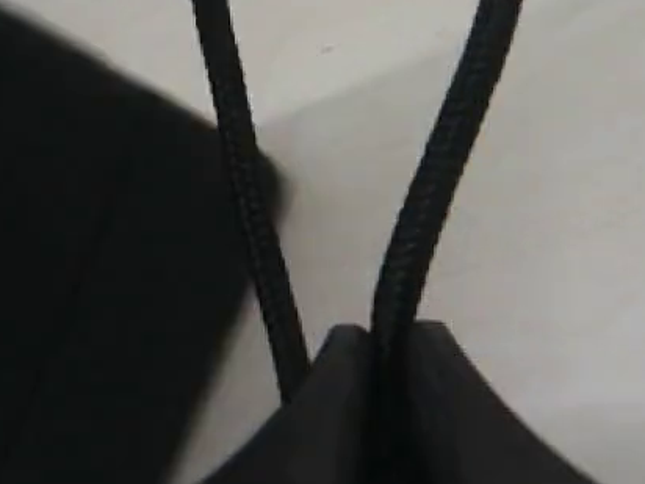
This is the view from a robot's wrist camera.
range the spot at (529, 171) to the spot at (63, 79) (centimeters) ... 11.7
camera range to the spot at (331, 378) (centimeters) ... 9.7
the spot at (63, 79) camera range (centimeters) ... 18.3
